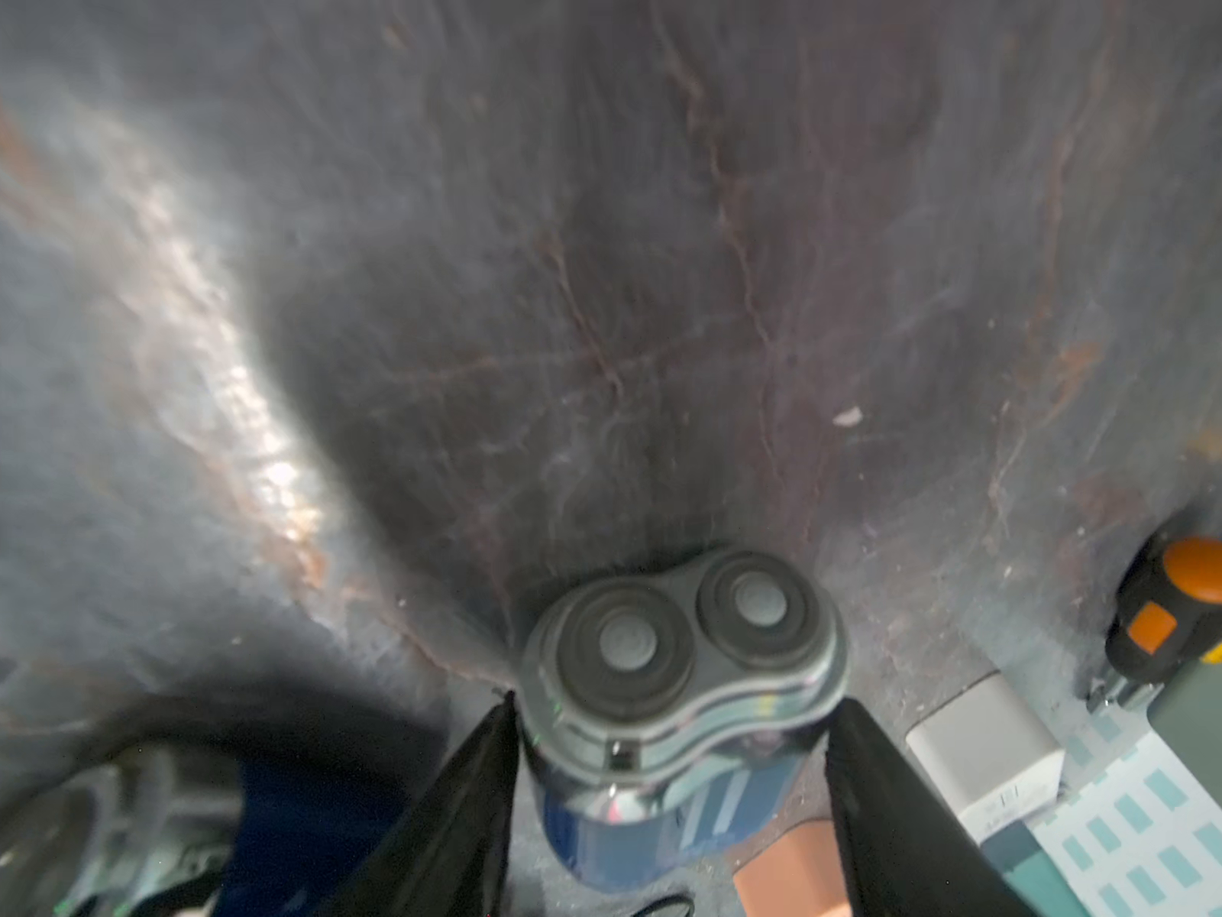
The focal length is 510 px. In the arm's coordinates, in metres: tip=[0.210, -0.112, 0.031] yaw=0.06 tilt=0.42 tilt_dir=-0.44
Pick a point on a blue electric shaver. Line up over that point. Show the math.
Blue electric shaver: at (683, 636)
Spot straight below the gripper: (668, 735)
Error right in the image: about 0.003 m
Error up in the image: about 0.029 m
Image right, in the arm's axes = (cos(yaw), sin(yaw)) = (cos(0.06), sin(0.06)) = (0.998, 0.060)
Image up, in the arm's axes = (-sin(yaw), cos(yaw)) = (-0.060, 0.998)
Move = error right * image right + error up * image up = 0.003 * (0.998, 0.060) + 0.029 * (-0.060, 0.998) = (0.001, 0.029) m
Target = tip + move = (0.210, -0.112) + (0.001, 0.029) = (0.211, -0.083) m
Distance to move = sqrt(0.001^2 + 0.029^2) = 0.029 m
Lined up to begin with (within 0.02 m)? 0.029 >= 0.02, so no
